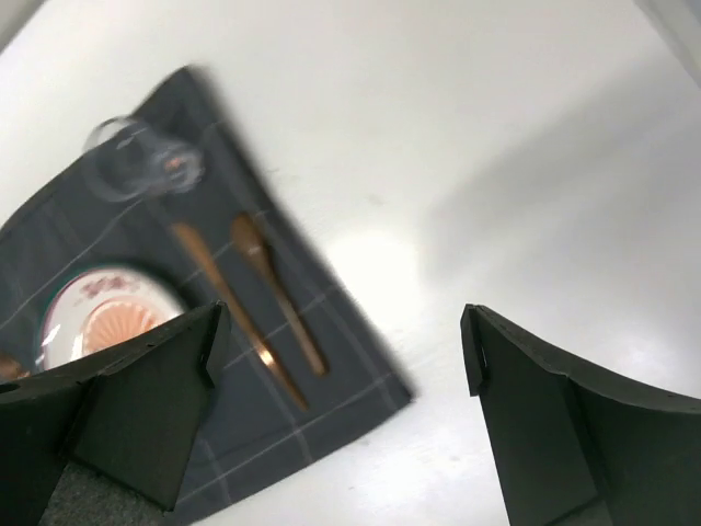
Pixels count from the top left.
[request] distance left right from fingers to the plate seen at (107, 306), in centimetres? Number only. Positive means left.
[reply] 24.8
[request] Teleop check — nudging the hand 36 cm forward, would it still be short of the plate? Yes or no?
[reply] no
[request] Looking at the gripper, is the dark grey checked cloth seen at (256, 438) off to its left or its right?
[reply] left
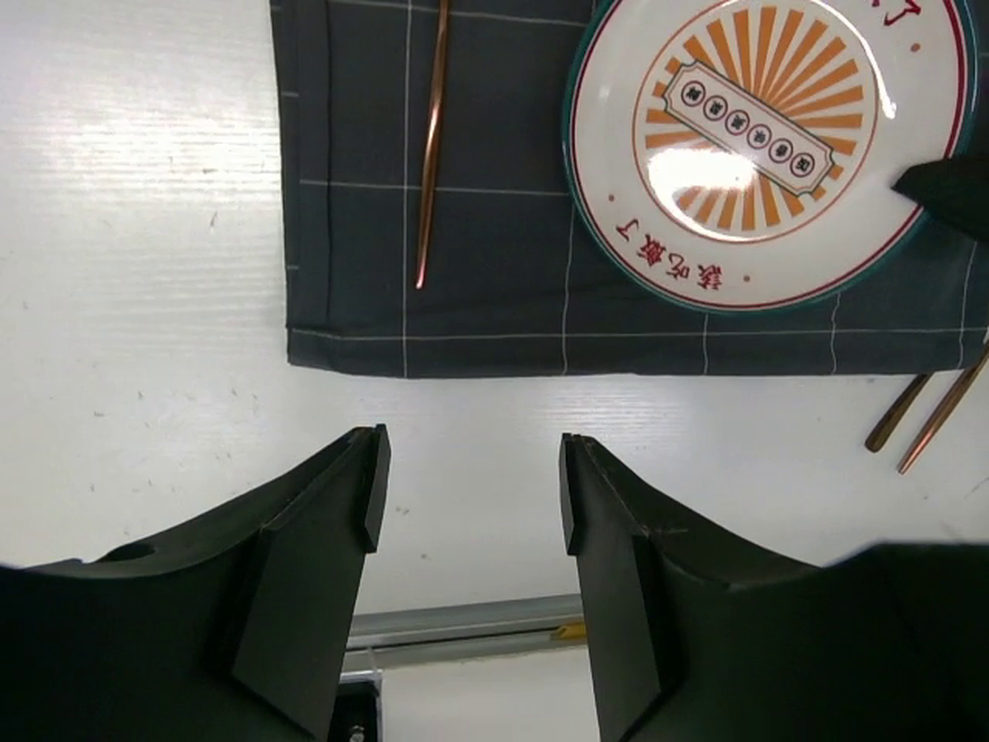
[request] distance left right from fingers to the plate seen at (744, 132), in centimetres? Number only. Count left as positive.
[reply] -13.7
[request] Teleop check — nudging the hand 25 cm forward, would it still be short of the dark grey checked cloth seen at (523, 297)? Yes or no?
[reply] no
[request] Looking at the gripper, is the dark grey checked cloth off to its left or its right?
[reply] right
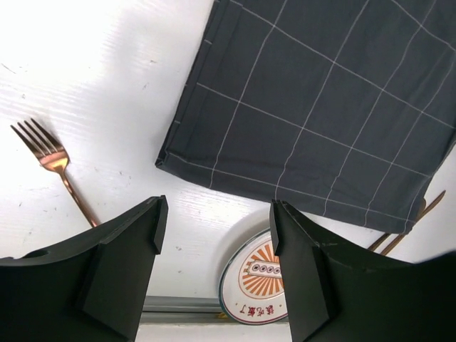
[request] distance left right from fingers to the brown fork seen at (50, 152), in centimetres? Number only. Use signs: + is left.
[reply] 17.3
[request] Teleop check — nudging the hand 12 cm forward, would it still be short of the plate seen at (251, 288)? Yes or no?
[reply] no
[request] Looking at the gripper, is the plate off to its left or its right?
[reply] right
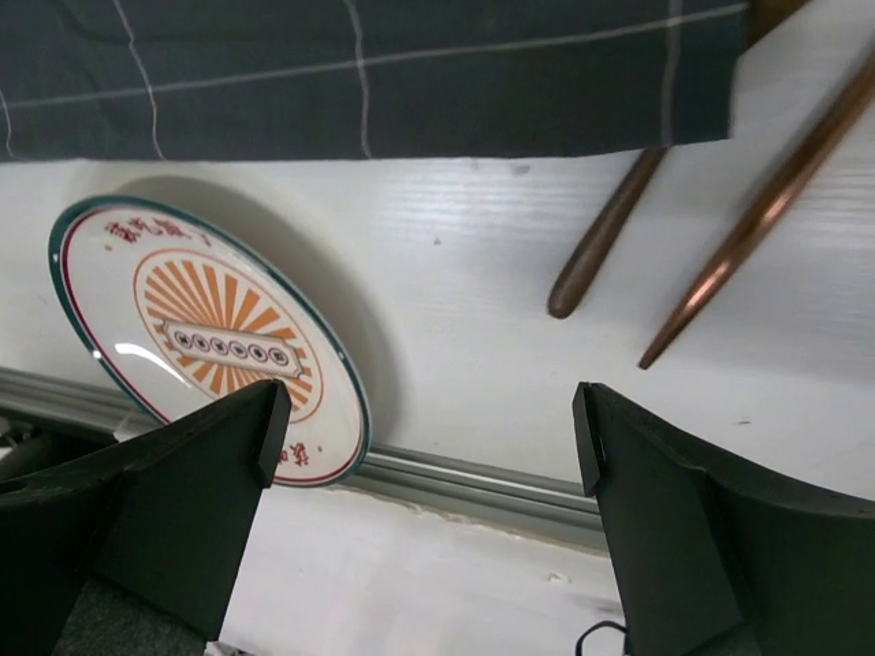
[request] distance left right from fingers to the plate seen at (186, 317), in centimetres? Number only. Use signs: + is left.
[reply] 14.4
[request] Teleop check — nudging the hand 20 cm forward, would it still be short of the plate? Yes or no?
[reply] no
[request] Looking at the gripper, is the dark grey checked cloth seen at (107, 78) off to its left or its right?
[reply] left
